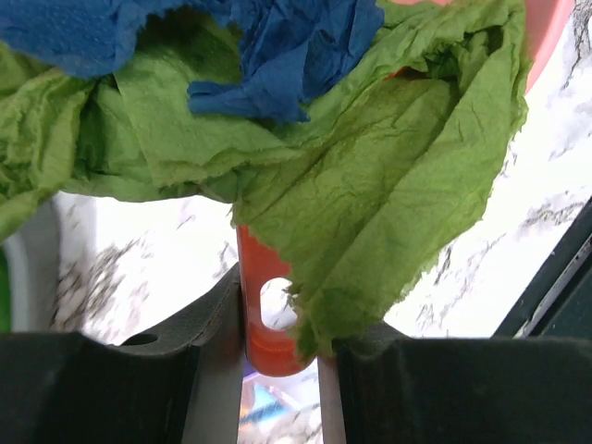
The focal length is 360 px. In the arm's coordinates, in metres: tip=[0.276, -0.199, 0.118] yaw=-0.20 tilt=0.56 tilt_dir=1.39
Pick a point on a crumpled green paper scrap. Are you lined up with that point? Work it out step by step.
Crumpled green paper scrap: at (370, 203)
Going straight down, the gripper lands at: (290, 206)
Error right in the picture ≈ 0.024 m
Error up in the picture ≈ 0.043 m
Picture right, in the arm's axes = (cos(yaw), sin(yaw)) = (cos(-0.20), sin(-0.20)) = (0.980, -0.199)
Picture up, in the arm's axes = (-sin(yaw), cos(yaw)) = (0.199, 0.980)
Move = error right · picture right + error up · picture up = 0.024 · (0.980, -0.199) + 0.043 · (0.199, 0.980) = (0.032, 0.037) m
New position = tip + move = (0.276, -0.199) + (0.032, 0.037) = (0.308, -0.162) m
Length of the move = √(0.032² + 0.037²) = 0.049 m
Lined up (within 0.02 m)? 0.049 ≥ 0.02, so no
